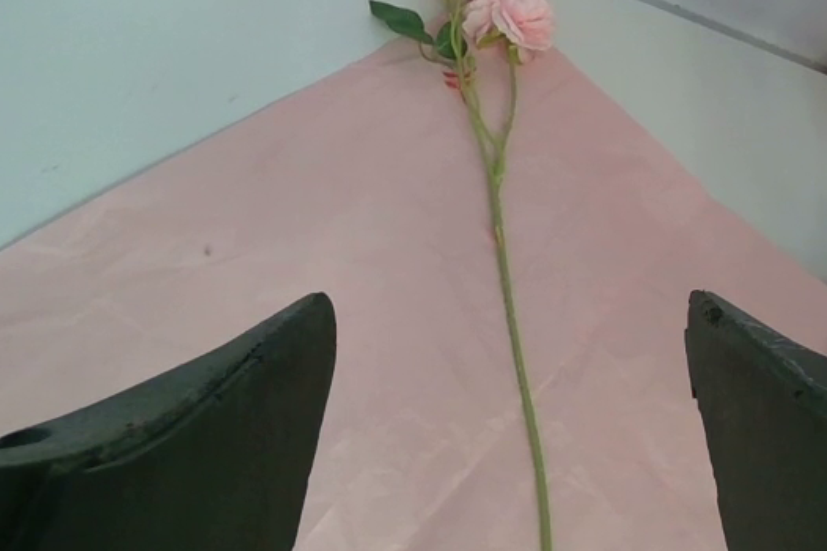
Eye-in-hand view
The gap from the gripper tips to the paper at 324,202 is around 32.8 cm.
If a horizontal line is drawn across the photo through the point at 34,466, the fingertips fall above it.
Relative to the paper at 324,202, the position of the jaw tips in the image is lower.
